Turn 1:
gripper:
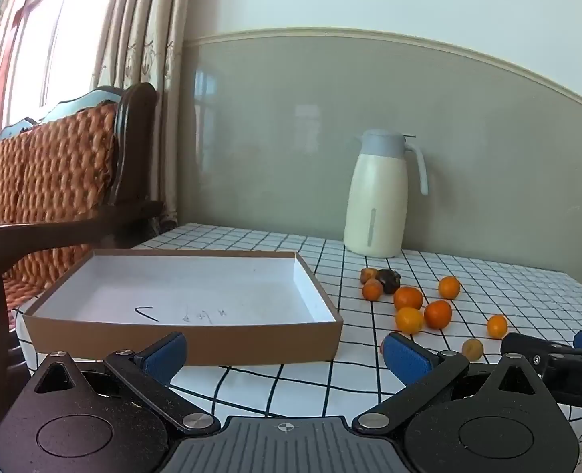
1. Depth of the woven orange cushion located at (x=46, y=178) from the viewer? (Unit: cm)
66.4 cm
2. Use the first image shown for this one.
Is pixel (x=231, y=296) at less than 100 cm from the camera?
Yes
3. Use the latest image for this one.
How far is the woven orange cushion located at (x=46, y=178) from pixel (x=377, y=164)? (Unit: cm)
90.5 cm
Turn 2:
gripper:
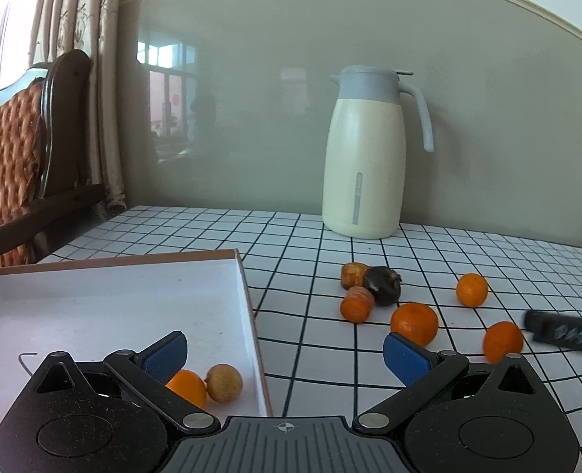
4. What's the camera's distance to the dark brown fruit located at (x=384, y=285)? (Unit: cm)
28.1 cm
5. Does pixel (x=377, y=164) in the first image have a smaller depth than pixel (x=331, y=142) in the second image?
No
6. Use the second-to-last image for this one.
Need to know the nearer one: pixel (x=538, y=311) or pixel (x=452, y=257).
Pixel (x=538, y=311)
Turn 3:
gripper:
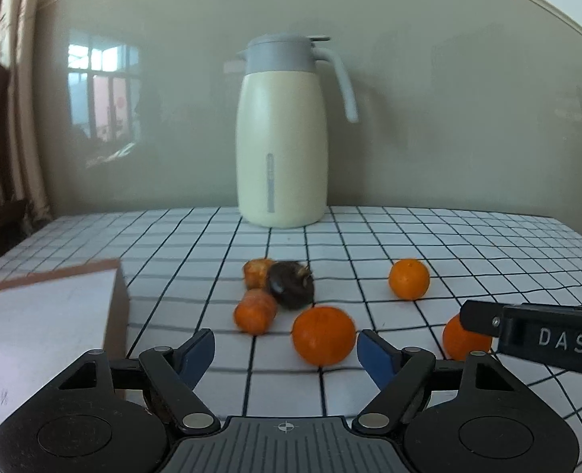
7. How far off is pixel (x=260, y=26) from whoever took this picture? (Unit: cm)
42.3 cm
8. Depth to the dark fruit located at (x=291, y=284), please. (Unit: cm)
23.6 cm
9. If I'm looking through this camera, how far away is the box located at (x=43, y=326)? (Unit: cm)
19.4 cm
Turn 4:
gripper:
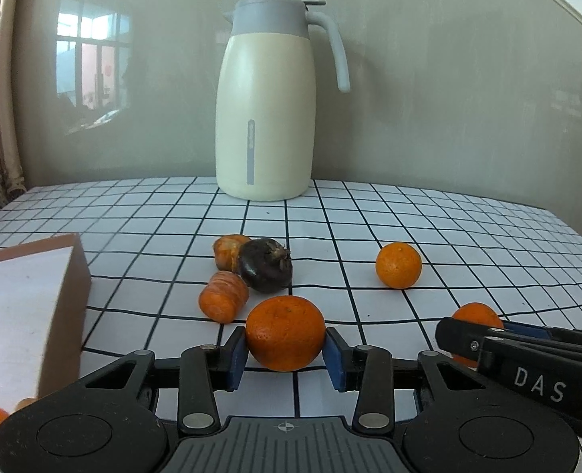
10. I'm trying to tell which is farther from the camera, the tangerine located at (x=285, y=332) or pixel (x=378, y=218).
Pixel (x=378, y=218)
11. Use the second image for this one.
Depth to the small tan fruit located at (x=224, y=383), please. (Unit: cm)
16.6 cm
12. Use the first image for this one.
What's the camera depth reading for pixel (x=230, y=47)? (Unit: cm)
71.1 cm
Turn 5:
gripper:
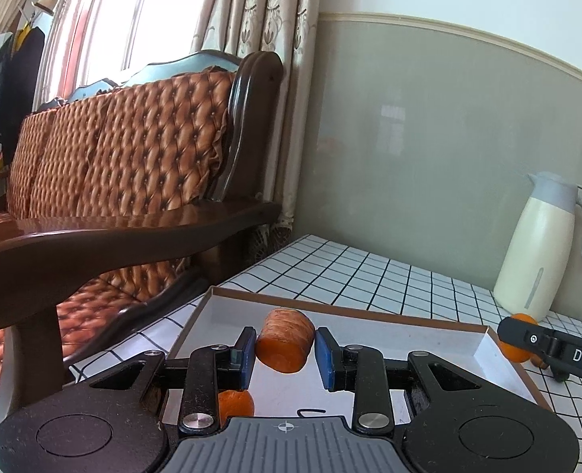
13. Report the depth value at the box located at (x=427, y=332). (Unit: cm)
29.3 cm
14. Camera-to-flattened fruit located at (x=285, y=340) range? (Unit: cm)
12.7 cm
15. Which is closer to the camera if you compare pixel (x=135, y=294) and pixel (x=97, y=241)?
Pixel (x=97, y=241)
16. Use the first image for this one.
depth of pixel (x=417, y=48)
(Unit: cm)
61.9 cm
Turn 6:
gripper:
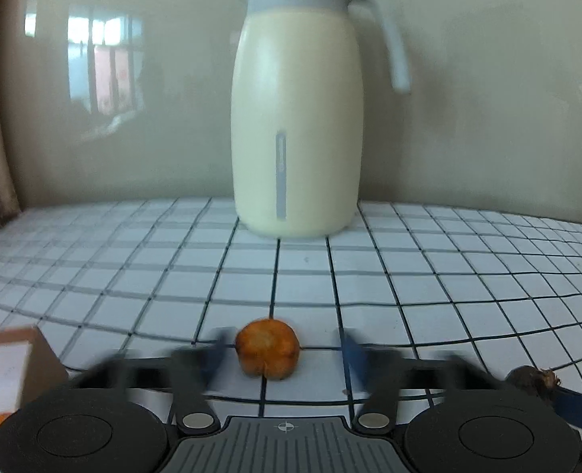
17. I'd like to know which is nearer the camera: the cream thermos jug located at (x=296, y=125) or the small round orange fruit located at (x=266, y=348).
The small round orange fruit
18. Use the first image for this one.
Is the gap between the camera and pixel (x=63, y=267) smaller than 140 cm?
Yes
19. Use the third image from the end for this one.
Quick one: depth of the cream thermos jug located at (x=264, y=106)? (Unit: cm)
32.2 cm
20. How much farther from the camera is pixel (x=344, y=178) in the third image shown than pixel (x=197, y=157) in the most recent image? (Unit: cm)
13.4 cm
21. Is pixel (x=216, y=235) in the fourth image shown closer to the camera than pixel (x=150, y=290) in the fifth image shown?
Yes
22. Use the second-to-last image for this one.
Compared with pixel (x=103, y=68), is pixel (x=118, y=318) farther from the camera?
No
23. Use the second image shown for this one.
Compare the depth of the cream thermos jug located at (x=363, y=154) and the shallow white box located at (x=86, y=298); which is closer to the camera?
The shallow white box
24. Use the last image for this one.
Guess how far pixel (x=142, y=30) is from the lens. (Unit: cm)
30.3 cm
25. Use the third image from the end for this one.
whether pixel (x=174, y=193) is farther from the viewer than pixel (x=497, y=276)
Yes
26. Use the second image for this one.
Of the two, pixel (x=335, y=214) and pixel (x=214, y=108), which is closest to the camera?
Pixel (x=335, y=214)
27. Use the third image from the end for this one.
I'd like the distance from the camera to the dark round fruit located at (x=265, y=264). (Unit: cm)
20.8 cm
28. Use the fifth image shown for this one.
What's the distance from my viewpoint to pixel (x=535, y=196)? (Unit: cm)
40.5 cm
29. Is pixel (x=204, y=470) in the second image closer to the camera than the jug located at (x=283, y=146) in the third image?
Yes
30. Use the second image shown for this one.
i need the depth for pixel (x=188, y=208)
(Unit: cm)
59.5 cm
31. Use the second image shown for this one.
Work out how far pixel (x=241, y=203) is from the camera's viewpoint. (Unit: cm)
61.8 cm
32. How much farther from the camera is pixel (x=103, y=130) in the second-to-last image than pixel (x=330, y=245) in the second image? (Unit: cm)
28.2 cm
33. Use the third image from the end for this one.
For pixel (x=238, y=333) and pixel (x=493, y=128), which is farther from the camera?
Pixel (x=493, y=128)
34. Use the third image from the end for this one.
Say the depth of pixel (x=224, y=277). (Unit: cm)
19.2 cm
